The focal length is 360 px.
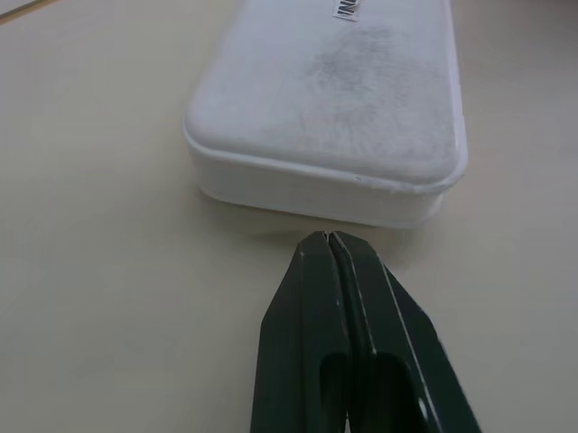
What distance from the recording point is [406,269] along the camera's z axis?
10.3cm

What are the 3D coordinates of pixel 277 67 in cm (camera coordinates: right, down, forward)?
(-0.3, -4.2, 9.9)

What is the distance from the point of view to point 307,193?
93 mm

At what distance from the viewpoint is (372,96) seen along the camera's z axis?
0.094 m

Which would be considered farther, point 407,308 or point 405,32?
point 405,32

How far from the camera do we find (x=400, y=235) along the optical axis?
0.352 ft

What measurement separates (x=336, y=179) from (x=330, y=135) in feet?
0.036

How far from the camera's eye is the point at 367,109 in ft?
0.300

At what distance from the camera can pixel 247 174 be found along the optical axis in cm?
9.2

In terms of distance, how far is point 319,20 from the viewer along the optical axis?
11.1cm

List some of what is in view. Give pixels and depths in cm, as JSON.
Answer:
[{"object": "white box", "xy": [335, 108], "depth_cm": 9.1}]

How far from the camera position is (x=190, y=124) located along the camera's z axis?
8.9 cm

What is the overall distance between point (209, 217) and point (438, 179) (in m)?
0.064

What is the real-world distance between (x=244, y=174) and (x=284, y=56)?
38 mm

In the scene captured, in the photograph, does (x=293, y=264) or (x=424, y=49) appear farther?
(x=424, y=49)

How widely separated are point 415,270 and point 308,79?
0.202ft

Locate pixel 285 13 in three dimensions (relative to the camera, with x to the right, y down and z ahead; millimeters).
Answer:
(-1, -65, 112)
